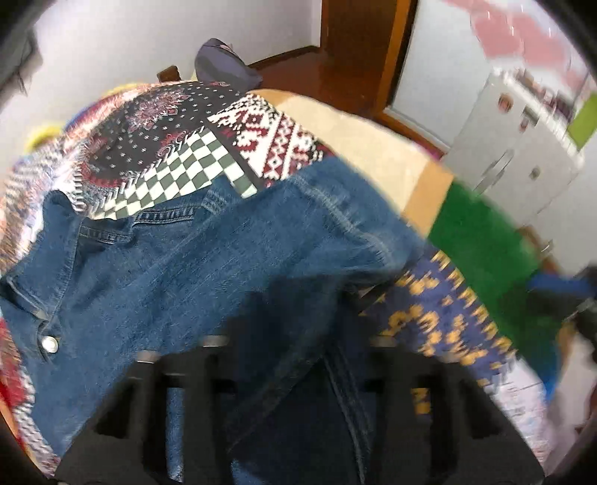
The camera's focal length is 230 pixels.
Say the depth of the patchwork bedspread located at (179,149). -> It's about 210 millimeters away.
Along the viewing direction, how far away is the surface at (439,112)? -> I'd say 771 millimeters.
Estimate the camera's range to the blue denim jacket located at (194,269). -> Estimated at 131 millimeters.
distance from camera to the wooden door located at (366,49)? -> Looks like 1196 millimeters.
